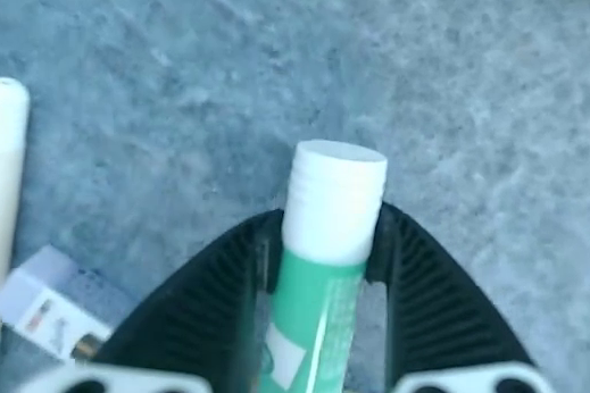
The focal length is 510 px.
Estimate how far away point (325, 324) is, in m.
0.11
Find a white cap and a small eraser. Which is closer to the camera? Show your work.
White cap: at (333, 180), depth ≈ 10.9 cm
Small eraser: at (40, 310), depth ≈ 13.0 cm
Depths: 10.9 < 13.0
Closer: white cap
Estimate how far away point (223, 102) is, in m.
0.13
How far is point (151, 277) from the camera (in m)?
0.14
